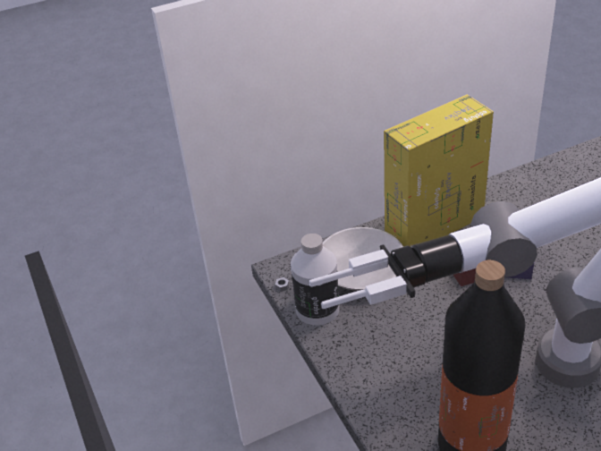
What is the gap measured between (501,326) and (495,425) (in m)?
0.16

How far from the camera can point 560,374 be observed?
1.11 metres

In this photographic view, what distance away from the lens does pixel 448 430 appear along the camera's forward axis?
1013 millimetres

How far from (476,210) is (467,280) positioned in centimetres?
15.1

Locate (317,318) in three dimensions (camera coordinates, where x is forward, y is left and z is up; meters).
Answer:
(1.232, -0.026, -0.137)

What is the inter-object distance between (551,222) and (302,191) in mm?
761

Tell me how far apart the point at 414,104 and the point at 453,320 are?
864 mm

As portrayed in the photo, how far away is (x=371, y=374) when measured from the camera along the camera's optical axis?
1165mm

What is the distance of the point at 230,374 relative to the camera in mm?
1943

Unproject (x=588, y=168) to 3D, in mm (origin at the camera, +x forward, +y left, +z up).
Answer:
(1472, -514, 102)

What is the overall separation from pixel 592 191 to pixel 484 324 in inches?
9.20

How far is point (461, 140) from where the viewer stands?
125.3cm

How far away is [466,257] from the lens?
1.03 meters

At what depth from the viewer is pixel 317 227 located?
5.845ft

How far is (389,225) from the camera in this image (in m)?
1.35

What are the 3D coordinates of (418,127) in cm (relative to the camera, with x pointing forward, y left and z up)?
(123.8, -17.5, 14.6)

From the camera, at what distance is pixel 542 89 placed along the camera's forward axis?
5.993 ft
